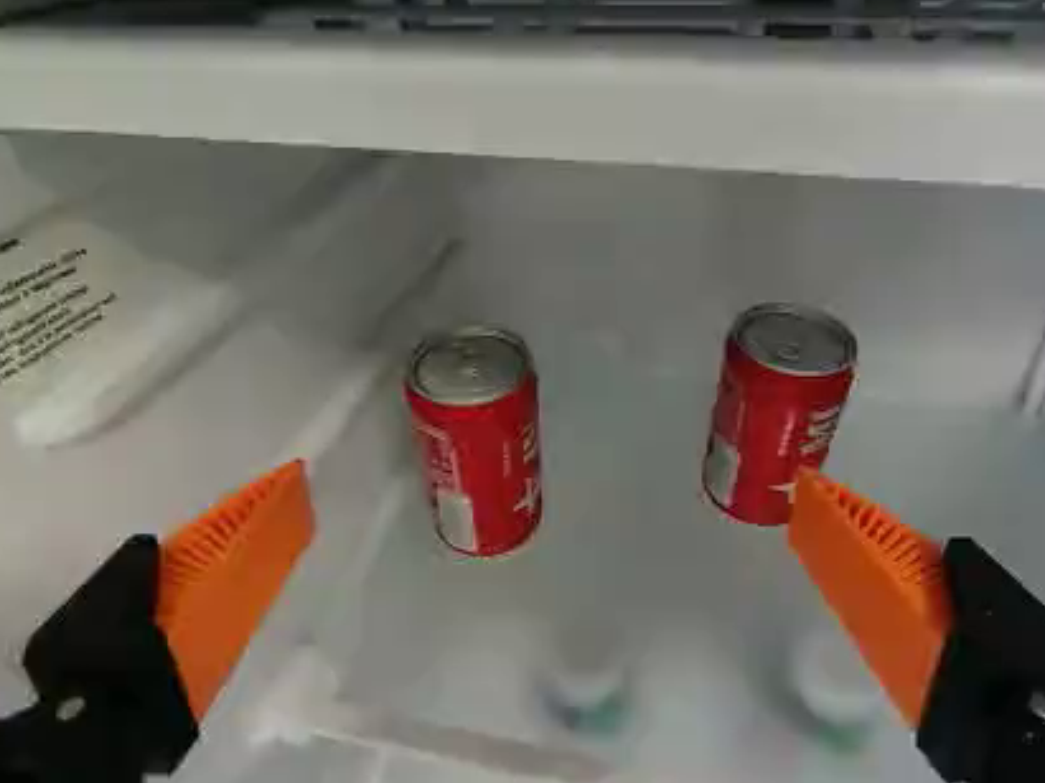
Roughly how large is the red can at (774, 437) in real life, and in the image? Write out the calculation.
True size ~ 10.7 cm
Endpoints: (759, 522), (798, 309)
Apparent size = sqrt((798 - 759)**2 + (522 - 309)**2) = 217 px
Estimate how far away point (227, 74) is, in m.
0.099
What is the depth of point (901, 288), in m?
0.383
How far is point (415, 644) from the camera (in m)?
0.284
